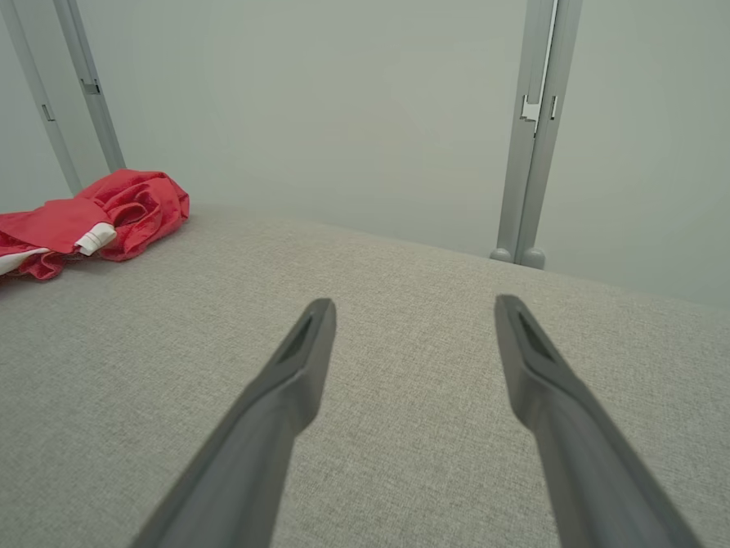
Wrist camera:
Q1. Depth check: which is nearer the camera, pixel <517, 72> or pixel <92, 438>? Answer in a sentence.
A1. Comparing how far pixel <517, 72> and pixel <92, 438> are from the camera, the nearer is pixel <92, 438>.

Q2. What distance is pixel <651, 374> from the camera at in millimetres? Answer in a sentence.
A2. Looking through the camera, pixel <651, 374> is about 258 millimetres away.

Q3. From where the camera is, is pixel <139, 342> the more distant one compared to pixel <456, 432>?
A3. Yes.

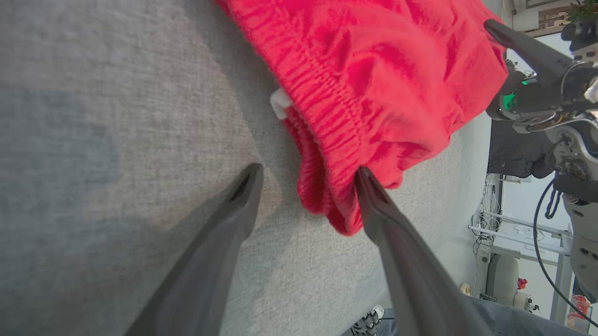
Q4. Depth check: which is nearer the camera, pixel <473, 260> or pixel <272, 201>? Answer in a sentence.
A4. Comparing how far pixel <473, 260> and pixel <272, 201> are from the camera, the nearer is pixel <272, 201>.

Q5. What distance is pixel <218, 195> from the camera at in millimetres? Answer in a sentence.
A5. Looking through the camera, pixel <218, 195> is about 75 millimetres away.

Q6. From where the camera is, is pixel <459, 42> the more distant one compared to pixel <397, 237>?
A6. Yes.

